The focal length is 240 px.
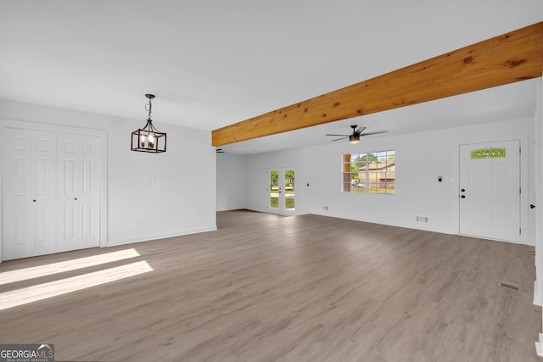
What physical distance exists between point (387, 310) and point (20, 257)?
5468mm

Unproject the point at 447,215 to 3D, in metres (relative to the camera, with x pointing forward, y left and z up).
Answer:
(5.68, -4.21, -0.83)

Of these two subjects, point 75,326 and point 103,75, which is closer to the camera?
point 75,326

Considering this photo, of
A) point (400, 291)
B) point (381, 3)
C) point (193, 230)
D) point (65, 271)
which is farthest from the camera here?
point (193, 230)

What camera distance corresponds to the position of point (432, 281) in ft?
9.89

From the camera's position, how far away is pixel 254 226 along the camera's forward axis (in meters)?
6.56

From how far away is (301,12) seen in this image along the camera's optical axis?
177cm

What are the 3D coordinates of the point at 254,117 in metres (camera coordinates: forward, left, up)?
(4.71, 0.33, 1.26)

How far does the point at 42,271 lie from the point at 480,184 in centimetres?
815

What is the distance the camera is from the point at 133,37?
6.76ft

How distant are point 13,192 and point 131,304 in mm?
3197

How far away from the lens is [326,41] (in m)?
2.16

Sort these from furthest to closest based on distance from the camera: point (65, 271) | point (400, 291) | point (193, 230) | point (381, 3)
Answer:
point (193, 230), point (65, 271), point (400, 291), point (381, 3)

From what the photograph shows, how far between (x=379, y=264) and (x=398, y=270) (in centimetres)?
30

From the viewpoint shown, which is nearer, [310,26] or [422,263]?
[310,26]

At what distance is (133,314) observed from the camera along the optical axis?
2.29 metres

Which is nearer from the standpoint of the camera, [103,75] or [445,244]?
[103,75]

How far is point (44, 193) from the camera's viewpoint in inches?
159

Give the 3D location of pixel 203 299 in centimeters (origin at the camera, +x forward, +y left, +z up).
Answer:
(257, 74, -129)

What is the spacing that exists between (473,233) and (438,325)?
4400 mm

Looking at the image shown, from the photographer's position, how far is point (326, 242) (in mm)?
4812

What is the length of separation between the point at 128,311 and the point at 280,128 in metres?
3.32

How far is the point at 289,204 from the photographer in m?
9.50
